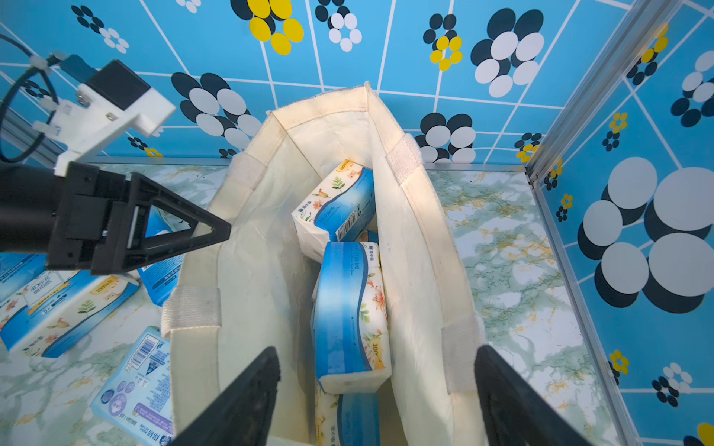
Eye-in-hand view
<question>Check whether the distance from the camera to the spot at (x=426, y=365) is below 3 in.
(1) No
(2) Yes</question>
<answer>1</answer>
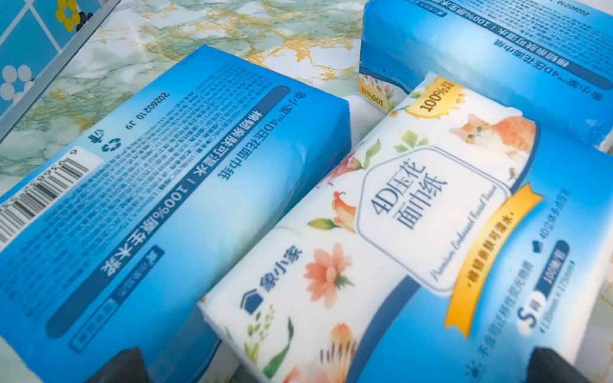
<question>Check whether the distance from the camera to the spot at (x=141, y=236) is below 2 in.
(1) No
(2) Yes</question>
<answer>1</answer>
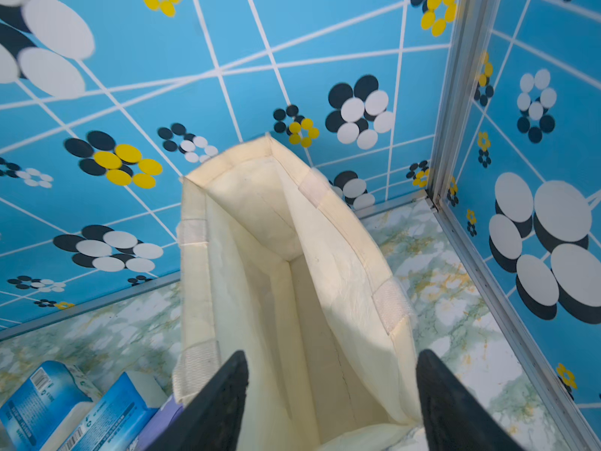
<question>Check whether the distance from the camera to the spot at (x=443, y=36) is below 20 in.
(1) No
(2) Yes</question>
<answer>2</answer>
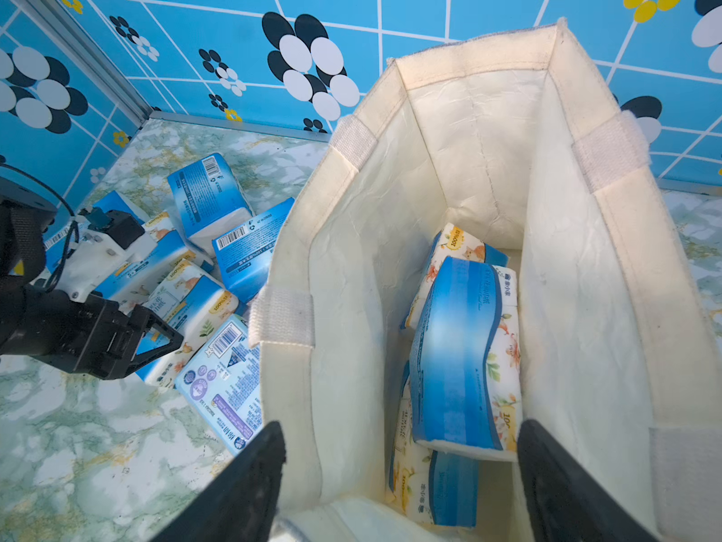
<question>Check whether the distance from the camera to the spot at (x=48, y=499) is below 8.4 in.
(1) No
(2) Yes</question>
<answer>1</answer>
